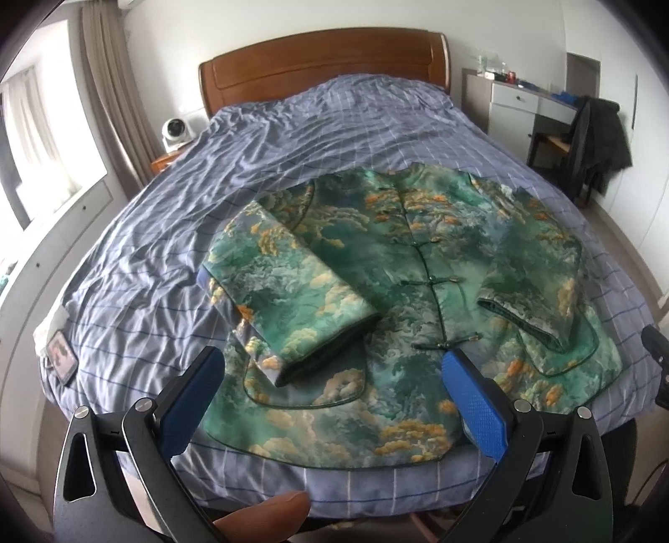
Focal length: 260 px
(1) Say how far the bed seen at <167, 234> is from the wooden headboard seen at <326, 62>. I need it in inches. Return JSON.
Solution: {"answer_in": 63.9}
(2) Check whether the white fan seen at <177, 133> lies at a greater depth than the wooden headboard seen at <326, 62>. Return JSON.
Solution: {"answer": true}
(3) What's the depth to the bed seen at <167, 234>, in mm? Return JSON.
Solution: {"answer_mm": 538}
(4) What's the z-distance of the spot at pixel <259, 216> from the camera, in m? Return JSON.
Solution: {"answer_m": 0.445}
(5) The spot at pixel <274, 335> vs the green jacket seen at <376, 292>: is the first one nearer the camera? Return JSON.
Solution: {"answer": true}
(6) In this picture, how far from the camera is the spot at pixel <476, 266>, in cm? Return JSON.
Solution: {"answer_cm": 34.4}
